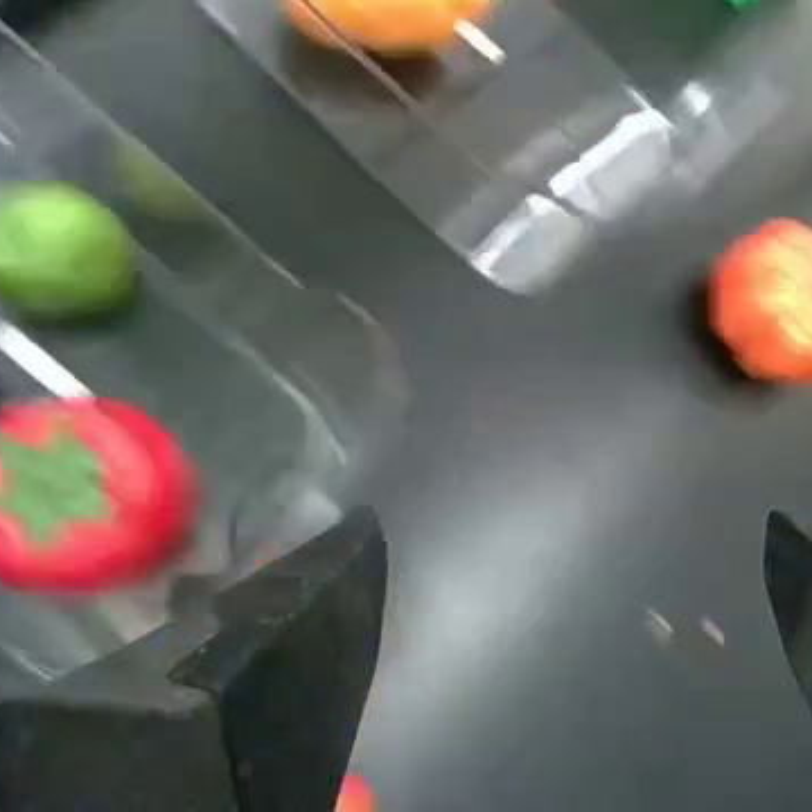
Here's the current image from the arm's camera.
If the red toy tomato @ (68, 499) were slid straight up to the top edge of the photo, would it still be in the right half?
No.
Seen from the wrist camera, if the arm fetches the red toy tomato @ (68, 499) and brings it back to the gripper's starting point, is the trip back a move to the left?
No.
